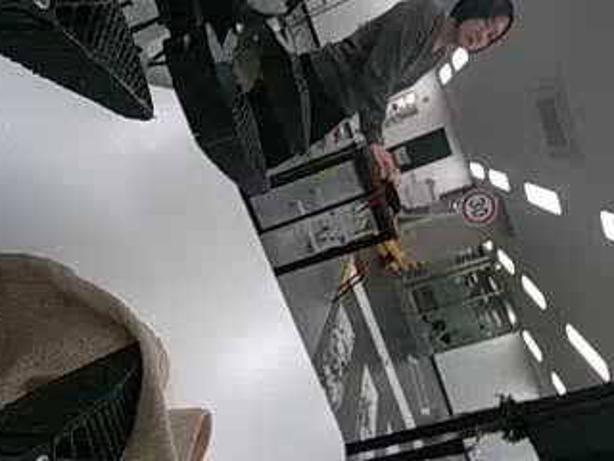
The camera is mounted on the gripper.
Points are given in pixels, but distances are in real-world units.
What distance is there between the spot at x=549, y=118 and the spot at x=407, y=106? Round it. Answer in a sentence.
A straight line from the spot at x=549, y=118 to the spot at x=407, y=106 would be 3.7 m long.
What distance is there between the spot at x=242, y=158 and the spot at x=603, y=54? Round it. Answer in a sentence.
A straight line from the spot at x=242, y=158 to the spot at x=603, y=54 would be 4.1 m long.
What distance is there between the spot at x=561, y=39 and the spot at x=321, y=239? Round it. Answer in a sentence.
A straight line from the spot at x=561, y=39 to the spot at x=321, y=239 would be 2.9 m long.
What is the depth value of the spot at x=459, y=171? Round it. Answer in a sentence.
From the lens, the spot at x=459, y=171 is about 7.8 m away.
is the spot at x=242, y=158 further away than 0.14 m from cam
yes
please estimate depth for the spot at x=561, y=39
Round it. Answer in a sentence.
From the viewpoint of this photo, the spot at x=561, y=39 is 3.7 m away.
